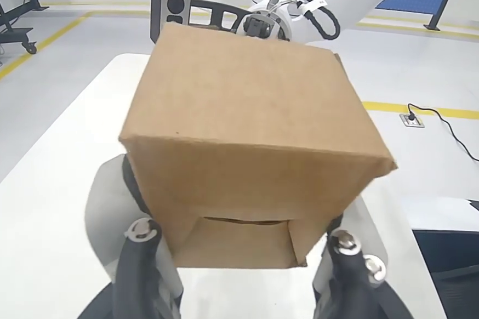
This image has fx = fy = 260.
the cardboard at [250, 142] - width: 8.4cm.
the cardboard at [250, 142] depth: 7.1cm.
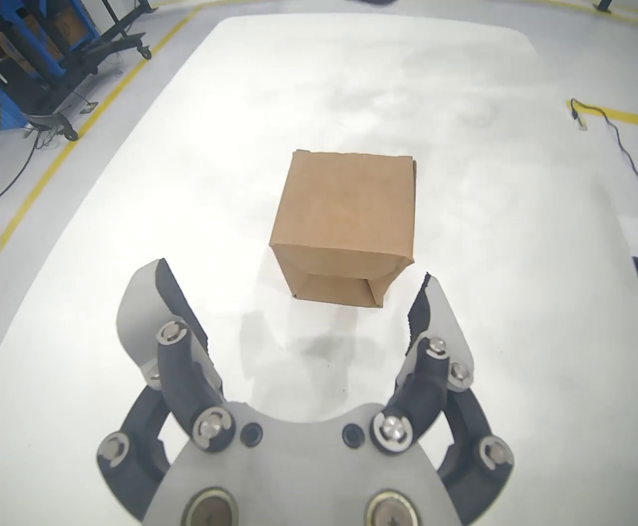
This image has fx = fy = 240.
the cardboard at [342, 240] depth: 12.7cm.
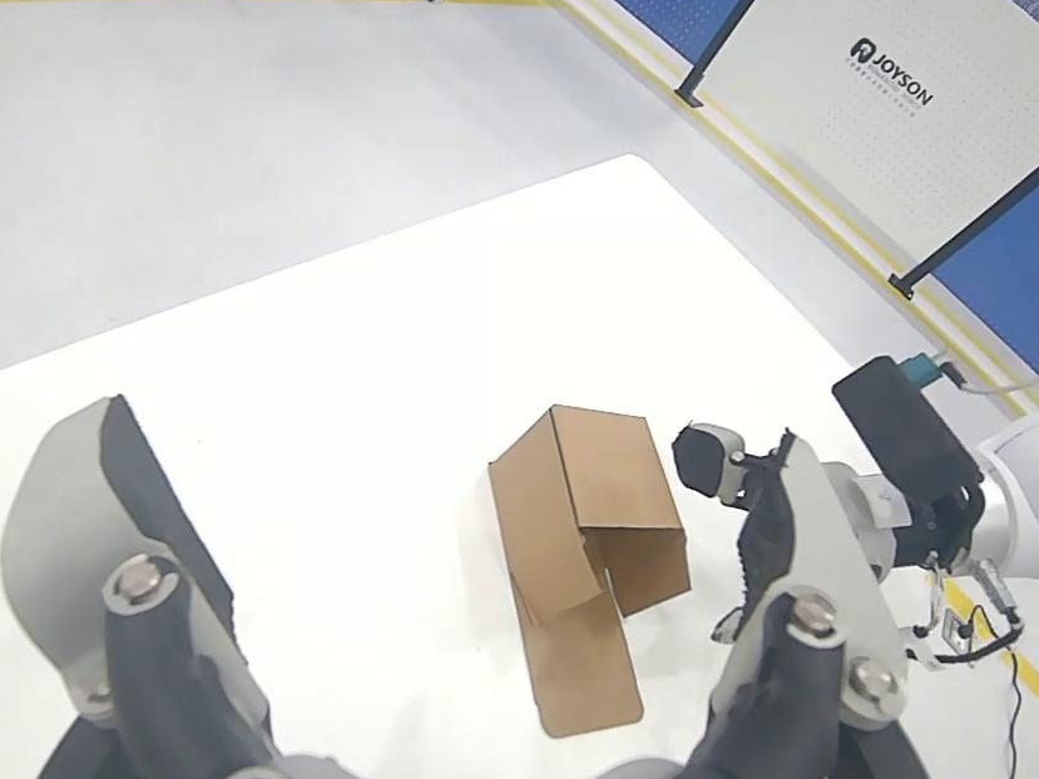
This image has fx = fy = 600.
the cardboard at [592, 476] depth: 35.9cm.
